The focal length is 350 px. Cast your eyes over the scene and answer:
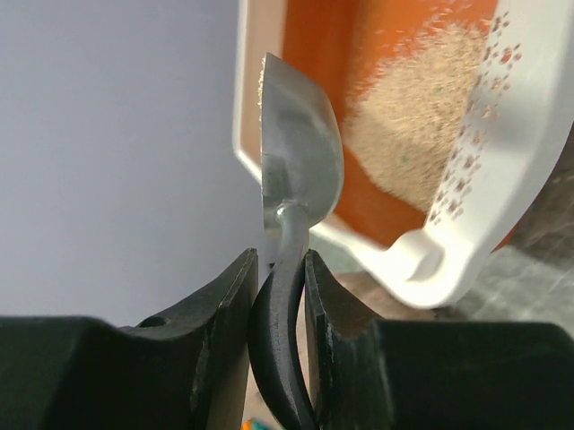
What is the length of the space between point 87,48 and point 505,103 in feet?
2.323

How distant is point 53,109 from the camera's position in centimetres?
64.3

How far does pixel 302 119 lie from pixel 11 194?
72.0 cm

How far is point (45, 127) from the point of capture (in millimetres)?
646

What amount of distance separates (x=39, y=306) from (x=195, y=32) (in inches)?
25.47

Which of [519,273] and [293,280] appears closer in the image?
[293,280]

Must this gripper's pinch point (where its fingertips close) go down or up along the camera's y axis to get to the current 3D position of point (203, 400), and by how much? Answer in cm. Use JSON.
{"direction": "down", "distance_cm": 1.7}

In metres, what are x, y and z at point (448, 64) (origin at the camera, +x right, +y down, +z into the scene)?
(0.155, -0.149, 0.349)

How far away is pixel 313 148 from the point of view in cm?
16.5

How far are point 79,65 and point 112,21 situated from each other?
10.3cm

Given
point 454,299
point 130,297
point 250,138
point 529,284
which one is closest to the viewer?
point 454,299

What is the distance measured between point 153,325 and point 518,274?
0.337 m

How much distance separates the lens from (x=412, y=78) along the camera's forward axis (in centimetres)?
39.7

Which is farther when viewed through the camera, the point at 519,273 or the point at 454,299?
the point at 519,273

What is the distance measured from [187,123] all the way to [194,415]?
0.741 m

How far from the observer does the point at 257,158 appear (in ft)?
1.517

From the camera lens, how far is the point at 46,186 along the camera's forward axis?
2.196ft

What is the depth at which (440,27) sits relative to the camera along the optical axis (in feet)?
1.170

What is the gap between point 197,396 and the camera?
0.210ft

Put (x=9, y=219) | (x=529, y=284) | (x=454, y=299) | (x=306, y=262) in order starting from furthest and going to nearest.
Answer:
(x=9, y=219), (x=529, y=284), (x=454, y=299), (x=306, y=262)

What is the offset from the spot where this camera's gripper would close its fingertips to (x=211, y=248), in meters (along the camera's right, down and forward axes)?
(-0.191, 0.066, 0.690)

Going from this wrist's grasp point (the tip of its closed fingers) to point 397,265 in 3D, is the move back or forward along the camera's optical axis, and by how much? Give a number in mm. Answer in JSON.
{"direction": "forward", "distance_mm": 123}

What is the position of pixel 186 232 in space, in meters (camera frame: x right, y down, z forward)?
(-0.244, 0.044, 0.805)

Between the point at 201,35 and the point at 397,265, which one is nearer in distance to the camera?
the point at 397,265

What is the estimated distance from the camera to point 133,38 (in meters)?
0.663

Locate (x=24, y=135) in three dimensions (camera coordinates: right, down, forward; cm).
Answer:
(-49.2, -14.2, 63.6)

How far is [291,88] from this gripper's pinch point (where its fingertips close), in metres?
0.082
